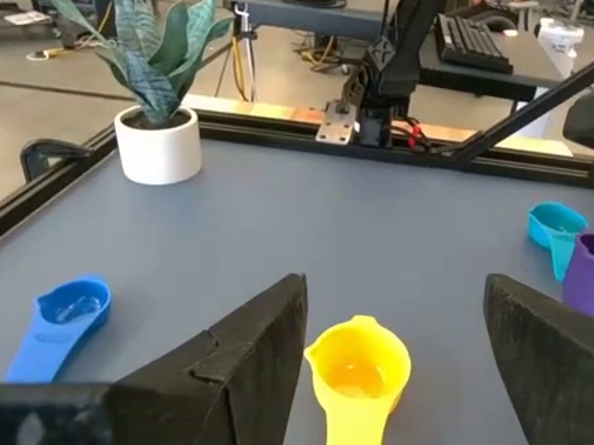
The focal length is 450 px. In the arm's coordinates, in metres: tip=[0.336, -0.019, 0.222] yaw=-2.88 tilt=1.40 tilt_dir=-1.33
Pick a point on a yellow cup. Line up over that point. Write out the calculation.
Yellow cup: pixel (356, 364)
Going straight down, the gripper lands: below the image
Error right in the image ≈ 0.014 m
Error up in the image ≈ 0.160 m
Image right, in the arm's axes = (cos(yaw), sin(yaw)) = (cos(-2.88), sin(-2.88)) = (-0.966, -0.259)
Image up, in the arm's axes = (-sin(yaw), cos(yaw)) = (0.259, -0.966)
Move = error right * image right + error up * image up = 0.014 * (-0.966, -0.259) + 0.160 * (0.259, -0.966) = (0.028, -0.158) m
Goal = tip + move = (0.336, -0.019) + (0.028, -0.158) = (0.364, -0.177) m
Distance to move = sqrt(0.028^2 + (-0.158)^2) = 0.160 m
Lined up before moving (within 0.02 m)? 0.160 >= 0.02, so no
